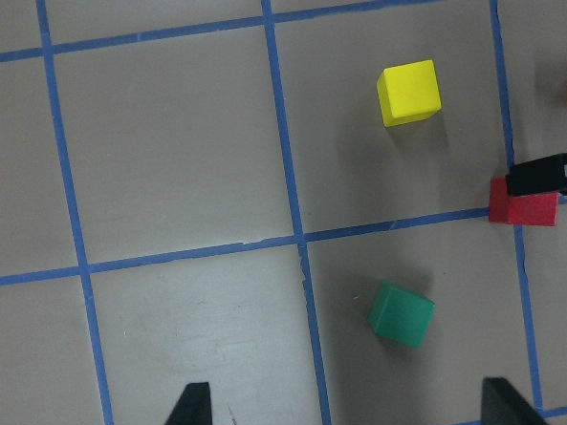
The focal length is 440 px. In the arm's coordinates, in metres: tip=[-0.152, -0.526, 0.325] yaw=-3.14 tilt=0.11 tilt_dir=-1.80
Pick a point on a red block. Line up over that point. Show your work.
Red block: pixel (536, 209)
Spot straight below the gripper: (315, 282)
Error right in the picture ~ 0.221 m
Error up in the picture ~ 0.074 m
Picture right, in the arm's axes = (cos(yaw), sin(yaw)) = (cos(-3.14), sin(-3.14)) = (-1.000, -0.002)
Picture up, in the arm's axes = (-sin(yaw), cos(yaw)) = (0.002, -1.000)
Move = error right * picture right + error up * picture up = 0.221 * (-1.000, -0.002) + 0.074 * (0.002, -1.000) = (-0.221, -0.074) m
Goal = tip + move = (-0.152, -0.526) + (-0.221, -0.074) = (-0.373, -0.600) m
Length of the move = sqrt((-0.221)**2 + (-0.074)**2) = 0.233 m
Already lined up (within 0.02 m)? 0.233 >= 0.02, so no
